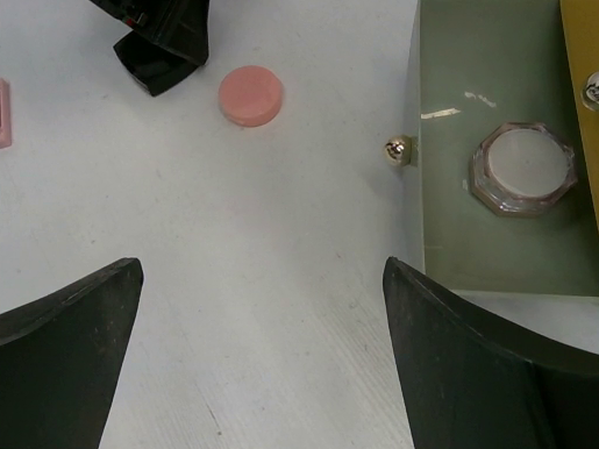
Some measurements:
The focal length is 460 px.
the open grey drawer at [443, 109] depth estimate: 15.7 in
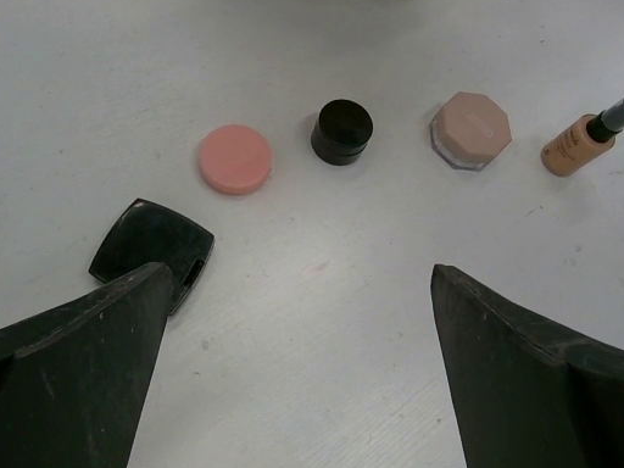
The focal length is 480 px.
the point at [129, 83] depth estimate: 15.3 in
